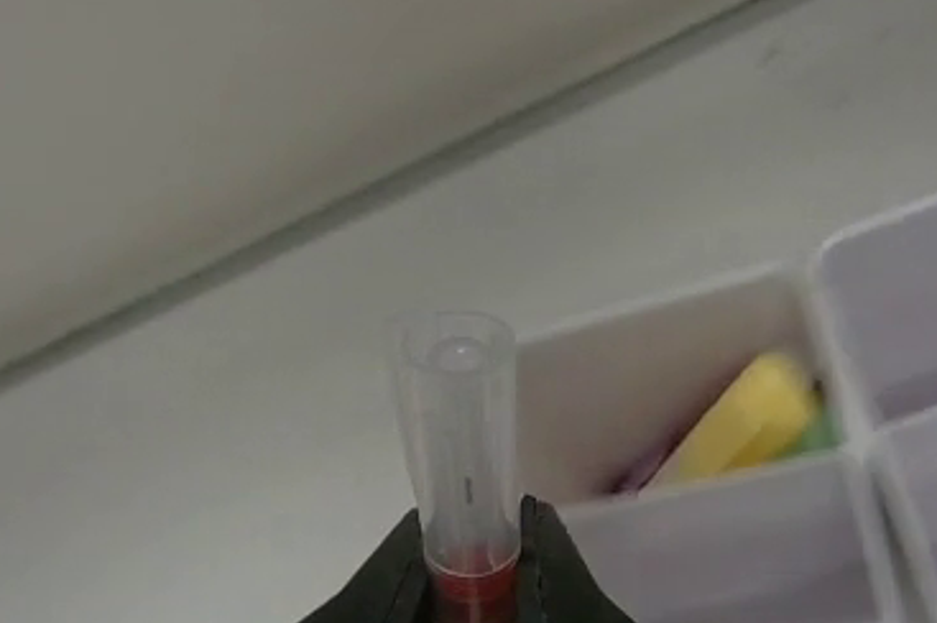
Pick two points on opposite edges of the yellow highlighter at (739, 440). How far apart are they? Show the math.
True size ≈ 2.1 cm
Edges: (707, 411), (762, 460)
Size in pixels = √((762 - 707)² + (460 - 411)²) = 74 px
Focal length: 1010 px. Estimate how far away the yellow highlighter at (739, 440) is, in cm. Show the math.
Distance = focal length · true size / size in pixels = 1010 · 2.1 / 74 = 28.7 cm
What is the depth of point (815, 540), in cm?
30.3
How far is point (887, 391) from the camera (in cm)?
32.8
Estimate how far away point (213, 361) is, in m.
0.531
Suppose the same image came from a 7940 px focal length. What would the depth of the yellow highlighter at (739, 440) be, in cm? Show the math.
Distance = focal length · true size / size in pixels = 7940 · 2.1 / 74 = 225.3 cm
